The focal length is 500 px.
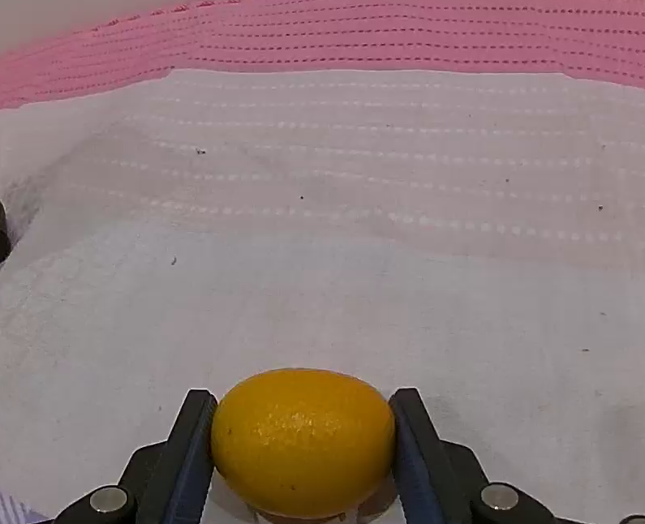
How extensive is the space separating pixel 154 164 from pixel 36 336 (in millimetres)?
97

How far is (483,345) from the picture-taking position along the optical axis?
137mm

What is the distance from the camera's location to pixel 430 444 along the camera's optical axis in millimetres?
92

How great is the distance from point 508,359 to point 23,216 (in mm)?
222

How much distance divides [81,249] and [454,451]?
0.16 meters

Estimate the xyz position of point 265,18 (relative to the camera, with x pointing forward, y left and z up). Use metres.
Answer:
(0.325, 0.039, 0.173)

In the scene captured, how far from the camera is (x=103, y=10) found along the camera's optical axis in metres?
0.41

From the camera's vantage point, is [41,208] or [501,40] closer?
[41,208]

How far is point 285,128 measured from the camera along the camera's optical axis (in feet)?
0.74

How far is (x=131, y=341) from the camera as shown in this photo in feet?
0.51

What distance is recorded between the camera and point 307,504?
96 millimetres

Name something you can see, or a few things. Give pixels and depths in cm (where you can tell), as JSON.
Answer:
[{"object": "bright pink cloth band", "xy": [385, 33]}, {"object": "orange fruit", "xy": [304, 441], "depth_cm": 9.6}]

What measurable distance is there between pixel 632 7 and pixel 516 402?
30.5cm

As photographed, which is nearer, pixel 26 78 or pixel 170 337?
pixel 170 337

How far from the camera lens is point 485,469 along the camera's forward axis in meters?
0.11

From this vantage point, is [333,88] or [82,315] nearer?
[82,315]

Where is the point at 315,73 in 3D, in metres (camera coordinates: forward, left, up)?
(0.260, 0.003, 0.103)

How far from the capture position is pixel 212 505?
0.380ft
